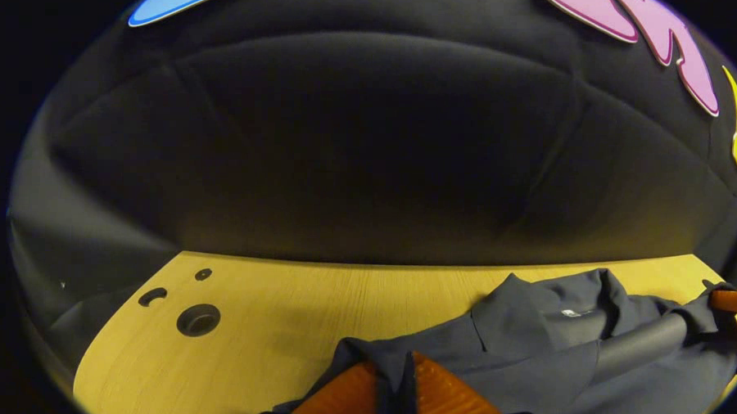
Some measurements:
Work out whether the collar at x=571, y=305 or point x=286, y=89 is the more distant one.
the collar at x=571, y=305

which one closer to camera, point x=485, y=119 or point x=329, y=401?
point x=329, y=401

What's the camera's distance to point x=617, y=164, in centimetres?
16.9 cm

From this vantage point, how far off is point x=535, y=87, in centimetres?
14.8 cm

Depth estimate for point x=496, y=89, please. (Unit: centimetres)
15.6 cm

